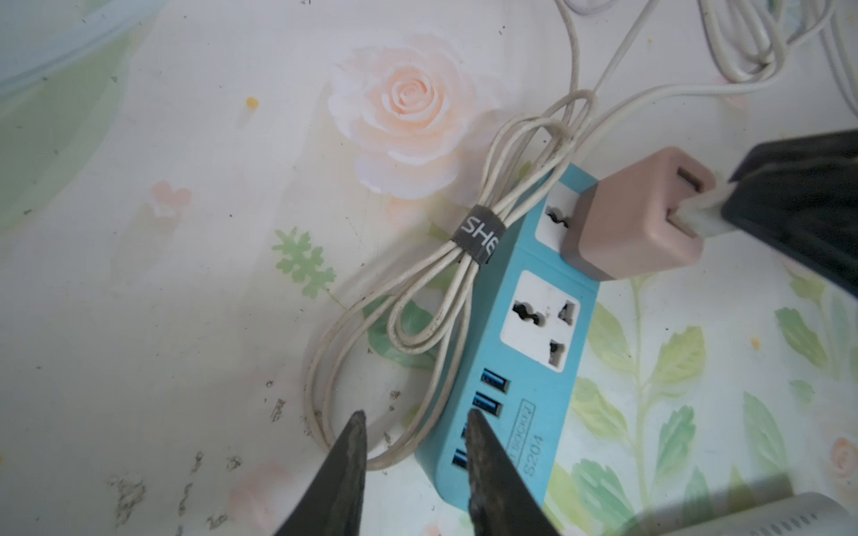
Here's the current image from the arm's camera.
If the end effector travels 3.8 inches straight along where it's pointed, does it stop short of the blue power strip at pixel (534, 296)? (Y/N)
N

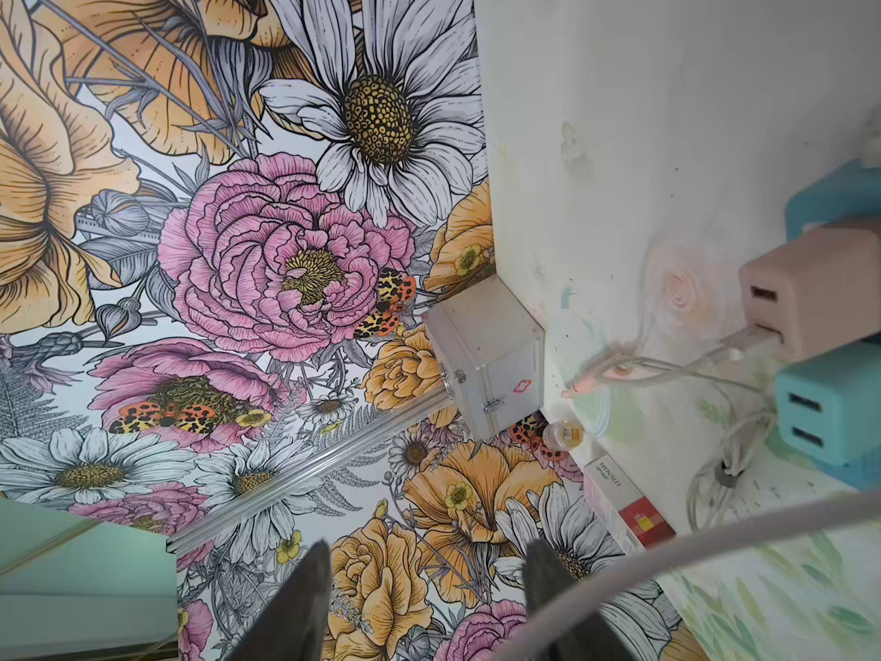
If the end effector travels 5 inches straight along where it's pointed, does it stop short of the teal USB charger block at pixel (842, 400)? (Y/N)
N

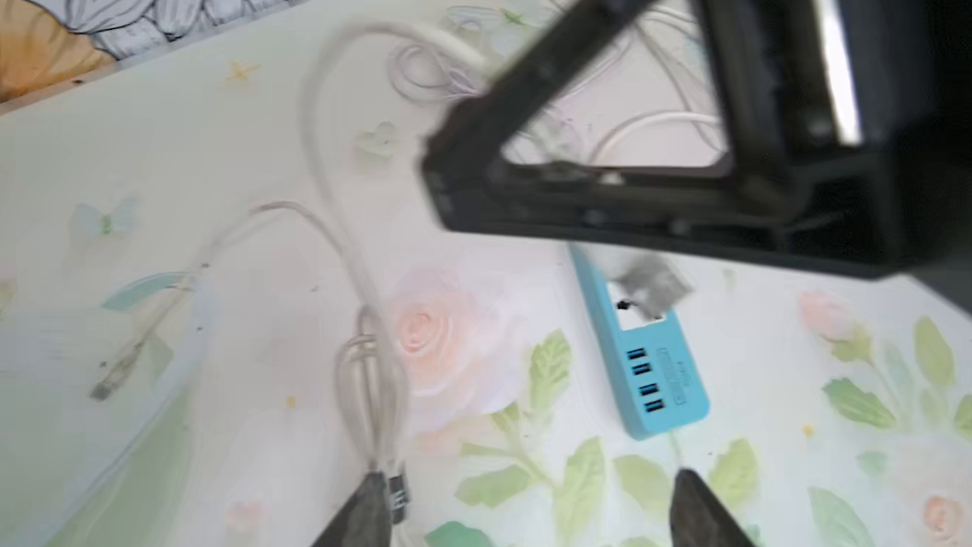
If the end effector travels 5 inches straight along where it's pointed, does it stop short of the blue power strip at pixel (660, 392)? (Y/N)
Y

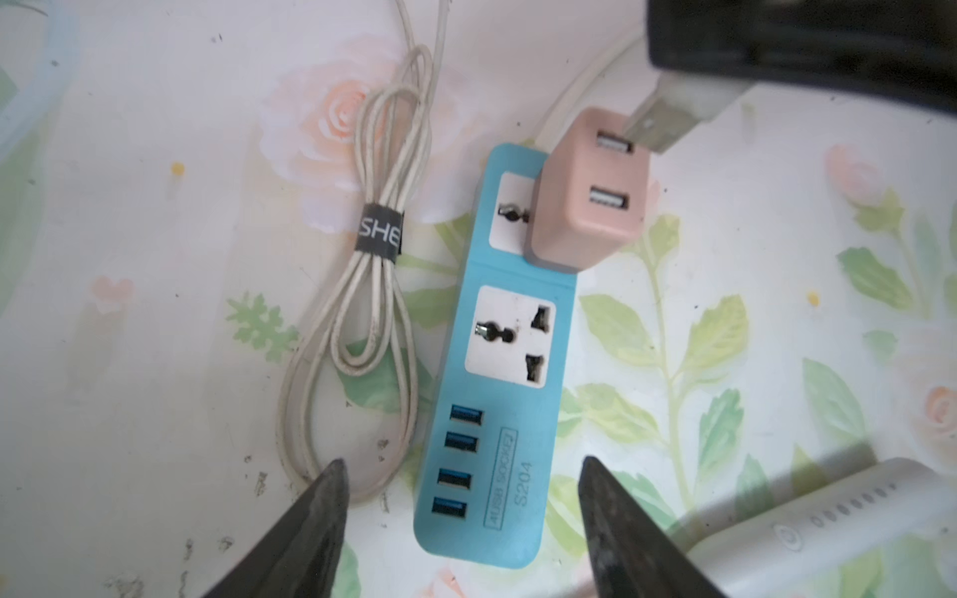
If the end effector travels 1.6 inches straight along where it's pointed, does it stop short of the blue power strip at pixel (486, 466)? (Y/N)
N

